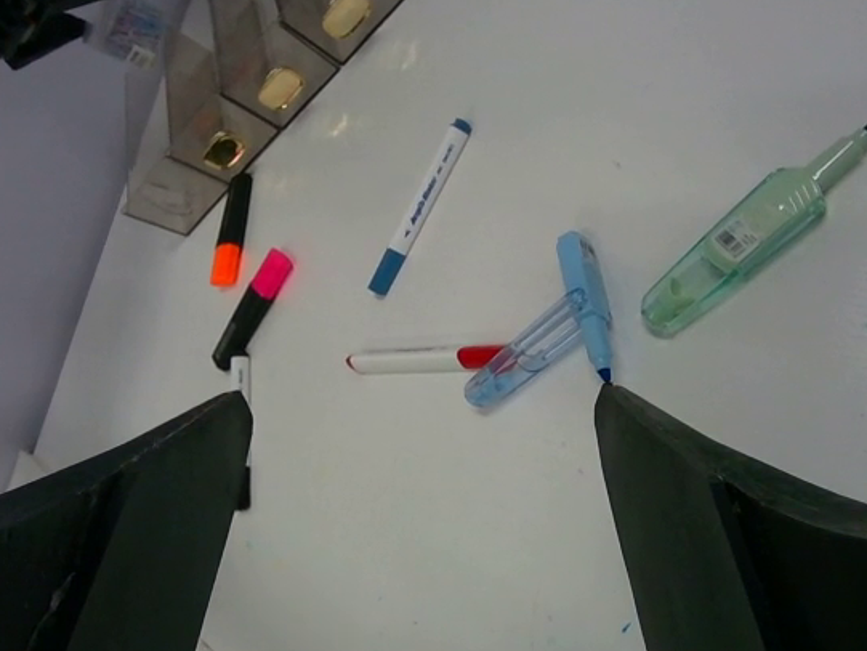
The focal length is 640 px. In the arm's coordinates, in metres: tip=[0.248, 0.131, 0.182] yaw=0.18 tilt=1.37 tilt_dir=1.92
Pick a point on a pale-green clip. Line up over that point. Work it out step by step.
Pale-green clip: pixel (747, 244)
Where the gripper would land: (680, 491)
Offset right in the image ≈ 0.051 m
Offset up in the image ≈ 0.089 m
Image right, in the arm's axes = (cos(yaw), sin(yaw)) = (cos(0.18), sin(0.18)) = (0.984, 0.179)
Image up, in the arm's axes = (-sin(yaw), cos(yaw)) = (-0.179, 0.984)
Move = offset right × image right + offset up × image up = 0.051 × (0.984, 0.179) + 0.089 × (-0.179, 0.984) = (0.034, 0.097) m
New position = tip + move = (0.248, 0.131) + (0.034, 0.097) = (0.282, 0.228) m
Distance to move = √(0.034² + 0.097²) = 0.103 m
Lined up before moving (within 0.02 m)? 0.103 ≥ 0.02, so no
